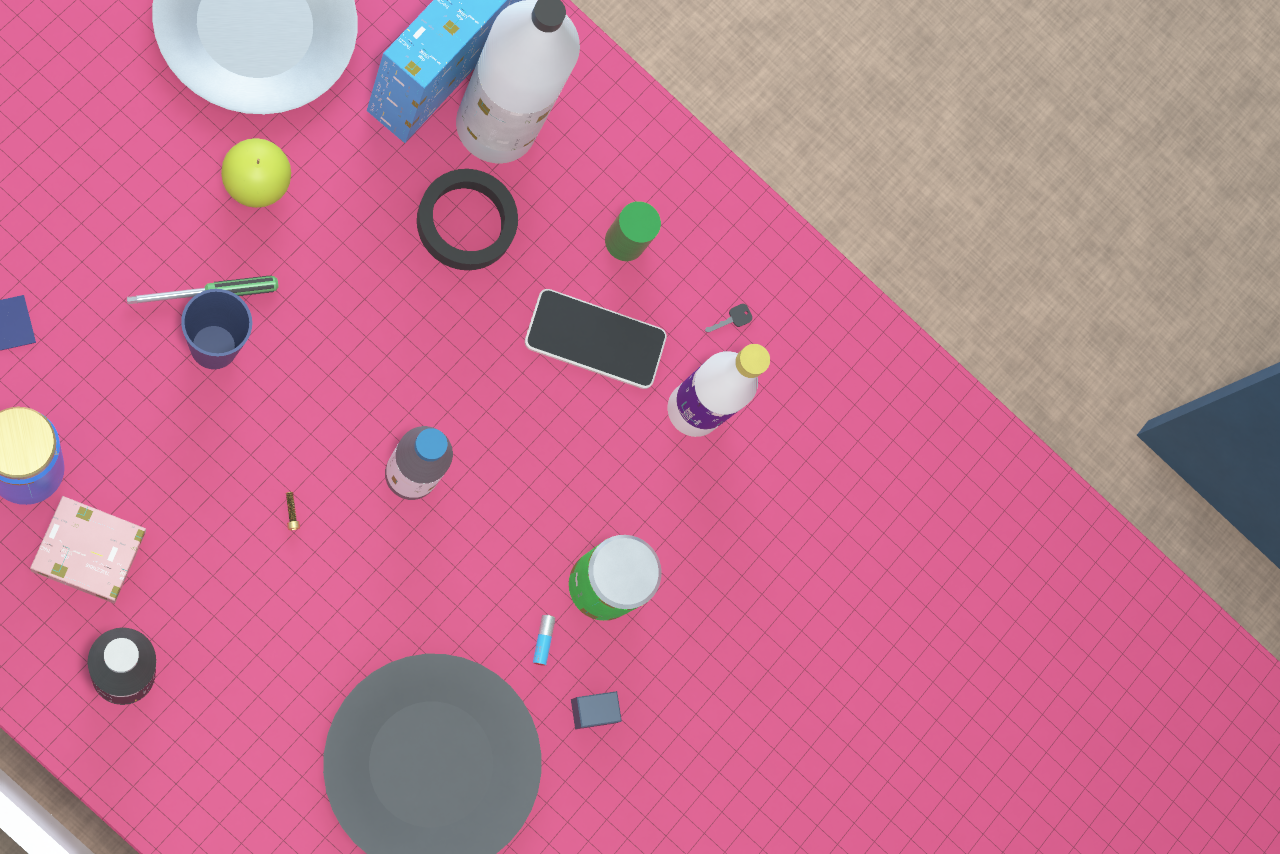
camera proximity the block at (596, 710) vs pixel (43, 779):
The block at (596, 710).
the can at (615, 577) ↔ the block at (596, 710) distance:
0.15 m.
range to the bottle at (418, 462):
2.00 m.
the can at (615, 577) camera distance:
2.05 m.
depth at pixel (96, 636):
2.03 m.
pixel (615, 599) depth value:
2.05 m.
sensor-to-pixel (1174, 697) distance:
2.28 m.
